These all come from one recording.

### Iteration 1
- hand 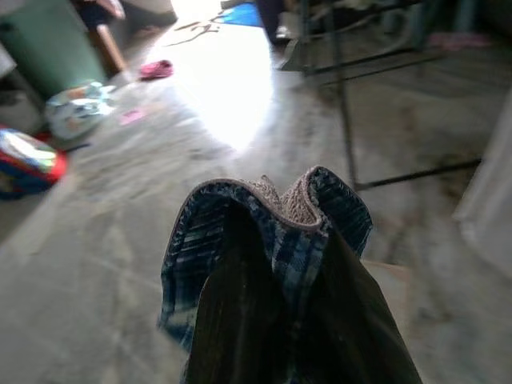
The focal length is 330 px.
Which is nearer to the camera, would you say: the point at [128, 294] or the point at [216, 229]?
The closer one is the point at [216, 229].
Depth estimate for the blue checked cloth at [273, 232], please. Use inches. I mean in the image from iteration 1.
Estimated at 2.4 inches.
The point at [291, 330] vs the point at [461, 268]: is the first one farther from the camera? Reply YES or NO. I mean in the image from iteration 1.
NO

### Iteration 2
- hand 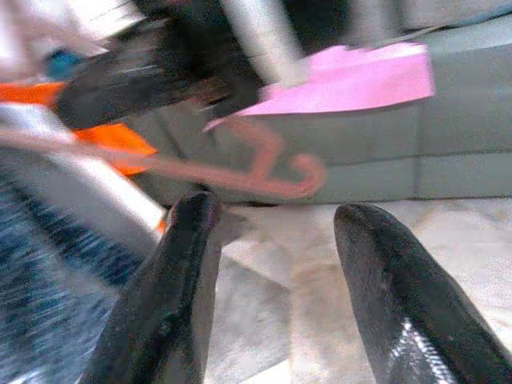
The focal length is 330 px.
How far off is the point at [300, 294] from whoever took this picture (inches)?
I'd say 35.6 inches.
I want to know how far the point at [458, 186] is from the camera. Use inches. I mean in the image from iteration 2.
It's roughly 35.7 inches from the lens.

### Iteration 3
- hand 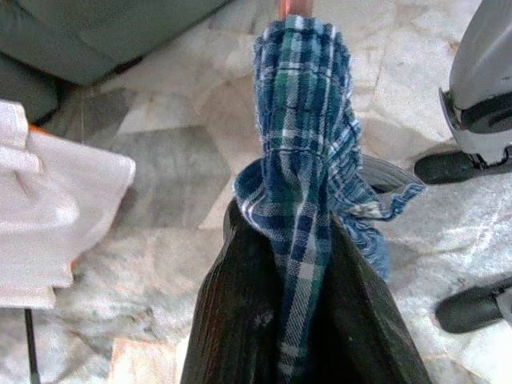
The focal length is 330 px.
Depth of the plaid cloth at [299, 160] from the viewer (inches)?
2.6 inches or so.
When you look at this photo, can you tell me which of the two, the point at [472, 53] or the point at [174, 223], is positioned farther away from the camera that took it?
It's the point at [174, 223].
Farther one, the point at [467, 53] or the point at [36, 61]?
The farther one is the point at [36, 61].
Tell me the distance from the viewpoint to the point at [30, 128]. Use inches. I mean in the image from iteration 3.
Its depth is about 25.1 inches.

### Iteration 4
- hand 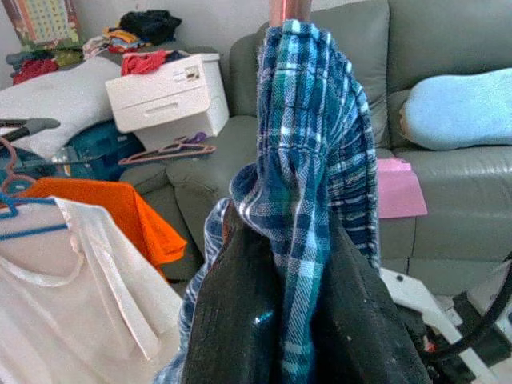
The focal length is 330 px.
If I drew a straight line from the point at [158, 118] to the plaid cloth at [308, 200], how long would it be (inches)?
Just about 46.0 inches.

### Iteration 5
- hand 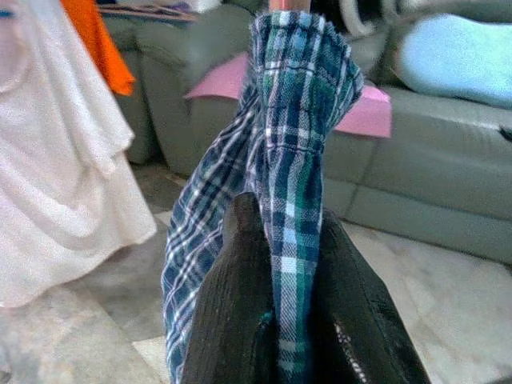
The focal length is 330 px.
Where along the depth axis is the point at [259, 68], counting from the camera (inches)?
Close to 2.9 inches.
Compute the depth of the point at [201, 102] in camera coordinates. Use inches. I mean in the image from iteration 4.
44.8 inches.
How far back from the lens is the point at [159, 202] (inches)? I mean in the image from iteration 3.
Maybe 36.4 inches.
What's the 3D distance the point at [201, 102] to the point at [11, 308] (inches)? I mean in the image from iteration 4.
Just about 31.2 inches.
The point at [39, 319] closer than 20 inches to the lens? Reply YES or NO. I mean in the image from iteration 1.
NO
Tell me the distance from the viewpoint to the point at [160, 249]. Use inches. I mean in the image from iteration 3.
I'd say 35.1 inches.
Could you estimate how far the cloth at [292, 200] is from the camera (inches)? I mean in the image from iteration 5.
Roughly 2.5 inches.
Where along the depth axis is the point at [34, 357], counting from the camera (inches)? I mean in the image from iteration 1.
Maybe 32.6 inches.
